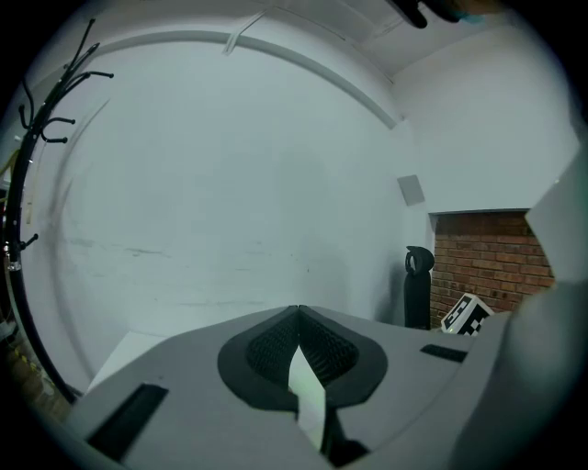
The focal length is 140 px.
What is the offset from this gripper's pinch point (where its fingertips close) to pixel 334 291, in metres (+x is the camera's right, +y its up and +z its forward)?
(0.165, -0.196, 0.477)

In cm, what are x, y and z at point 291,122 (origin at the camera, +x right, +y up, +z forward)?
(-1.8, 46.9, 48.0)

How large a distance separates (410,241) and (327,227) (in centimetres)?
82.2

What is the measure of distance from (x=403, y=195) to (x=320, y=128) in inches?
31.47

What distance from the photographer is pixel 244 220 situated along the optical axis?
0.419m

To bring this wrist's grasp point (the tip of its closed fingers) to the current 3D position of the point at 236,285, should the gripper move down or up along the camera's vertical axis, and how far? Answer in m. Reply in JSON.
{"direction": "down", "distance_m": 0.105}

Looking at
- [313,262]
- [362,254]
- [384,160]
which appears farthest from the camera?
[384,160]

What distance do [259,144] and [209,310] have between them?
581mm

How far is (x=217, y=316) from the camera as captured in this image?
37.7 cm

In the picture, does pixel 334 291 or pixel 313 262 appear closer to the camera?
pixel 313 262

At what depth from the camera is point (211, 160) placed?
0.365 meters

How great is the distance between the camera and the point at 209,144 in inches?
14.05

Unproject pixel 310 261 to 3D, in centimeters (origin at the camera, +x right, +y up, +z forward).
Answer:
(5.7, -9.7, 52.7)

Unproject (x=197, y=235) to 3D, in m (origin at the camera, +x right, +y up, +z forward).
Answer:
(-0.287, 0.002, 0.358)

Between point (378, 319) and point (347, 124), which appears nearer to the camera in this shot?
point (347, 124)

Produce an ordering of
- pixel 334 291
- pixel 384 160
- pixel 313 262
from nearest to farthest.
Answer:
pixel 313 262 < pixel 334 291 < pixel 384 160

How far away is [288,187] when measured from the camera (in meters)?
0.480

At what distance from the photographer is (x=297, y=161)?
0.494 meters

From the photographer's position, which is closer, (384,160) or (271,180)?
(271,180)

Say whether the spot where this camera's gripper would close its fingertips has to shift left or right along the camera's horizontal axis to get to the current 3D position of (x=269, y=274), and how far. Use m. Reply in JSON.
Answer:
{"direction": "left", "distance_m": 0.097}

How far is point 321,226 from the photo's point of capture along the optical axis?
0.545 meters

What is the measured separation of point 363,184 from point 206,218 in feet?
2.358

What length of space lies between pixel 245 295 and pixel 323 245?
1.127ft

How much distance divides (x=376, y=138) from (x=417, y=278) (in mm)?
898

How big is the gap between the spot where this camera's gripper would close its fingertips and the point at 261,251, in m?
0.354

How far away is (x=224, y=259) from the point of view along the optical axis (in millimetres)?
393

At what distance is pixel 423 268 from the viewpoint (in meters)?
0.549
